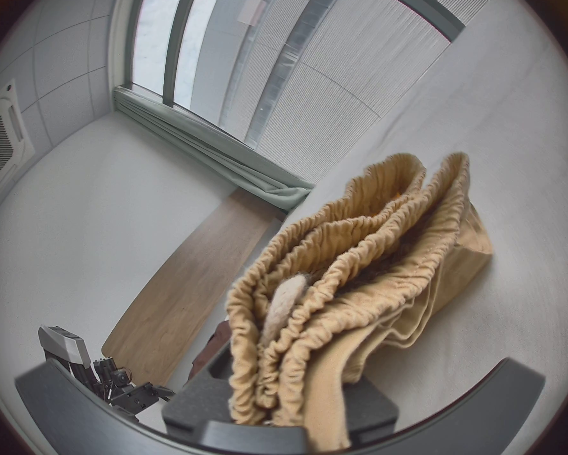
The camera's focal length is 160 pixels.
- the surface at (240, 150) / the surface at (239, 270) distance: 81.0 centimeters
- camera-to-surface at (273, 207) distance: 134.0 centimeters
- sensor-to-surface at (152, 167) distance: 108.9 centimeters
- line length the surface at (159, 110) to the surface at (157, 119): 9.8 centimeters
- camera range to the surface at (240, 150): 107.4 centimeters
